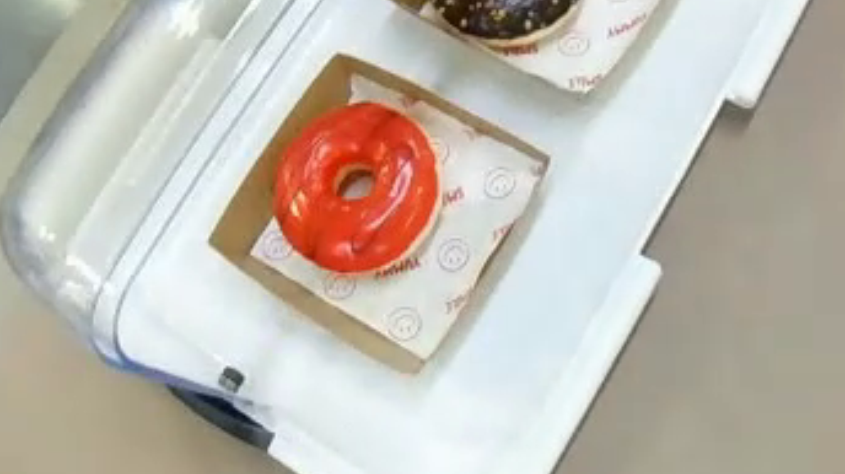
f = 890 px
Can I get the width of the red-glazed donut near <372, 234> in cm? Format: JSON
Answer: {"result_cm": 8.8}
Estimate depth: the cardboard box near <246, 217>. Use cm. Format: JSON
Answer: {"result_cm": 46.7}
How far from the camera would you say the red-glazed donut near <372, 234> is in cm? Format: JSON
Answer: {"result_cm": 44.5}
